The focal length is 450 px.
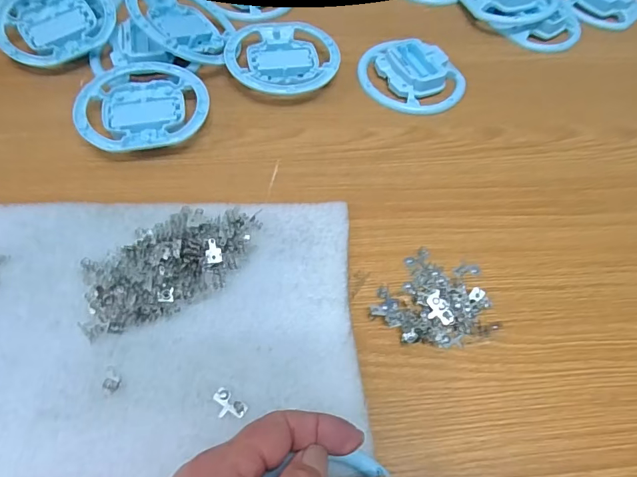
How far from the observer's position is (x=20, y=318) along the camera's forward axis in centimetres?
28.3

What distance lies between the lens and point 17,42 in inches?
16.14

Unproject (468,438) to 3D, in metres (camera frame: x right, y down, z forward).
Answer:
(0.090, 0.120, 0.270)

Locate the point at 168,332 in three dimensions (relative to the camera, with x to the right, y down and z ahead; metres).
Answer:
(-0.094, 0.059, 0.282)

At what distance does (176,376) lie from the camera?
10.60 inches

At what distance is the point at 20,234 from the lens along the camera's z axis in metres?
0.314

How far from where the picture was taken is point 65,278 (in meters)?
0.298

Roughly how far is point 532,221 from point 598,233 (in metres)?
0.056

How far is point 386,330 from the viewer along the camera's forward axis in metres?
0.302

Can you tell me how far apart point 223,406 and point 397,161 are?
0.794ft

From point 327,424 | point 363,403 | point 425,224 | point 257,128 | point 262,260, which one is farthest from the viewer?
point 257,128

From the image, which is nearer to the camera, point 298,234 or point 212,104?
point 298,234

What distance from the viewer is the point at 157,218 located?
32.3 cm

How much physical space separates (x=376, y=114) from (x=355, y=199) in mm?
104

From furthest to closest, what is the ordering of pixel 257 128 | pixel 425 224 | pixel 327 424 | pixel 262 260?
pixel 257 128
pixel 425 224
pixel 262 260
pixel 327 424

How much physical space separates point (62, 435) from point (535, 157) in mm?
413

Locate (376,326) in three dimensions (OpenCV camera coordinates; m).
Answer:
(0.039, 0.059, 0.303)

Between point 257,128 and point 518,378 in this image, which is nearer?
point 518,378

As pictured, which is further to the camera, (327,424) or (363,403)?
(363,403)

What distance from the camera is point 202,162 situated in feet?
1.220

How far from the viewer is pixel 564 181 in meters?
0.389

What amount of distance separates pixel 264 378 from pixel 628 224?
12.59 inches

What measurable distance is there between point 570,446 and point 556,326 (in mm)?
79
